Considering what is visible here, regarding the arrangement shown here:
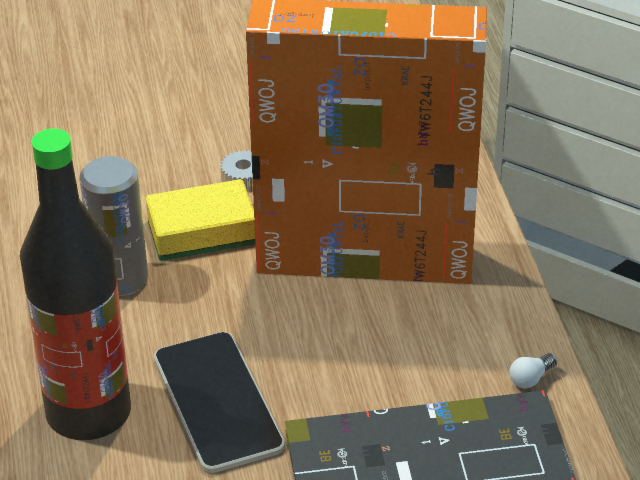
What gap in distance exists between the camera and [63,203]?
4.621 feet

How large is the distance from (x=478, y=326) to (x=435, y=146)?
0.18 m

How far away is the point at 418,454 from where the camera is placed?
4.995ft

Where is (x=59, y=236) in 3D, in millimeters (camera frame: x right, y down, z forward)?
(-207, -3, 1420)

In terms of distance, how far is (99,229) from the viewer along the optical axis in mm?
1449

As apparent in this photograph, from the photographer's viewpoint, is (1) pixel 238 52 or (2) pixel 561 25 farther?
(2) pixel 561 25

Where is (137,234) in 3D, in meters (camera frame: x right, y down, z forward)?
(-0.169, -0.005, 1.653)

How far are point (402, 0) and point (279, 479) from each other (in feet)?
2.43

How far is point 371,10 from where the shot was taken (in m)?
1.55

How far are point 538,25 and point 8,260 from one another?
1.27m

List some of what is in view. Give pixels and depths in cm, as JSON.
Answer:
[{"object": "can", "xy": [118, 216], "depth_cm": 162.4}, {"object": "sponge", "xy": [201, 219], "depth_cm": 172.4}]

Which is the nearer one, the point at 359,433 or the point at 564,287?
the point at 359,433

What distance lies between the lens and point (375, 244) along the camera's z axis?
5.502 ft

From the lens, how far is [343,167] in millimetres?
1619

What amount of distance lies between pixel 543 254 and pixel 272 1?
4.965 ft

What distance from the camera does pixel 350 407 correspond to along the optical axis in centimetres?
158.1

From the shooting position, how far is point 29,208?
1.79 meters

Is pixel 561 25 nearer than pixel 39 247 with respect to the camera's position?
No
